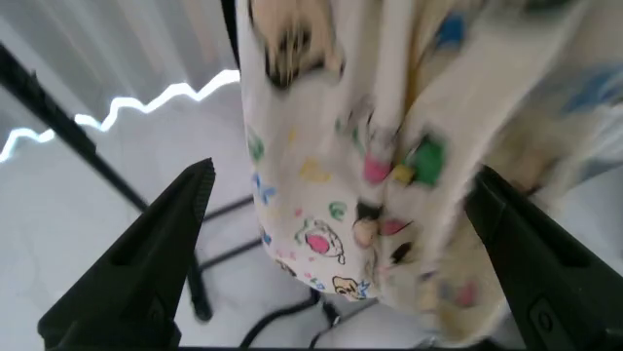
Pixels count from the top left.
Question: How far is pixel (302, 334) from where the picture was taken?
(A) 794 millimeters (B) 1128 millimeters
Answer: (A) 794 millimeters

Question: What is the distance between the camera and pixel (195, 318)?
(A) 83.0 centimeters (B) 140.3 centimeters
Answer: (A) 83.0 centimeters

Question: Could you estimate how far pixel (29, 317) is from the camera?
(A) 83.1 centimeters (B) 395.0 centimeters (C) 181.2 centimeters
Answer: (A) 83.1 centimeters

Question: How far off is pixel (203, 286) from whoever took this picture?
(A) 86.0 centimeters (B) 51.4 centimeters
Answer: (A) 86.0 centimeters

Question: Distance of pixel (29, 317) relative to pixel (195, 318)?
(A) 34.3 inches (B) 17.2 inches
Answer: (B) 17.2 inches

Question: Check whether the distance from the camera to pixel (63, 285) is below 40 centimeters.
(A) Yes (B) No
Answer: (B) No

